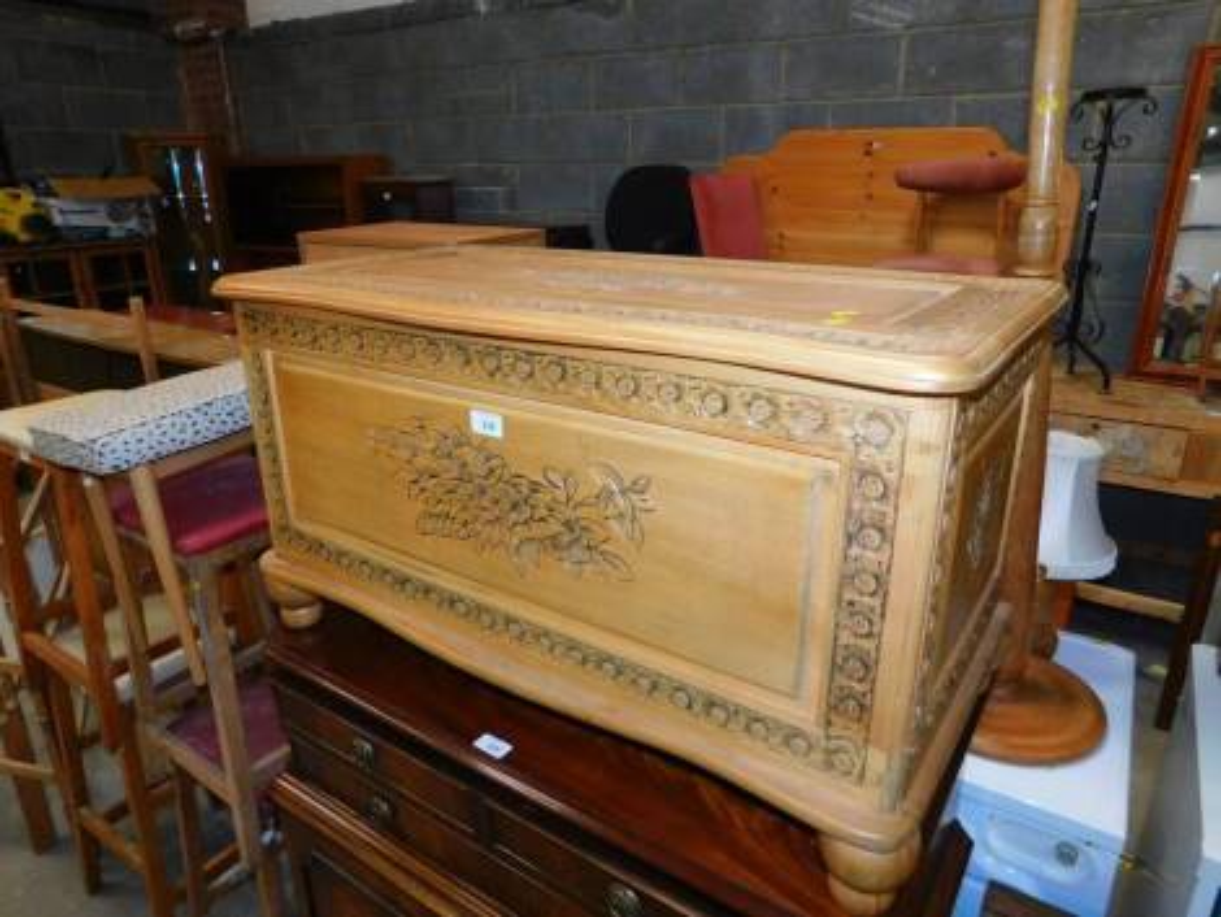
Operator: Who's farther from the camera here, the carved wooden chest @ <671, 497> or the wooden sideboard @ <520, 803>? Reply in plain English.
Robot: The wooden sideboard is the farther one.
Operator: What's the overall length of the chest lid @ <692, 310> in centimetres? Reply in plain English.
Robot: It's about 86.5 centimeters long.
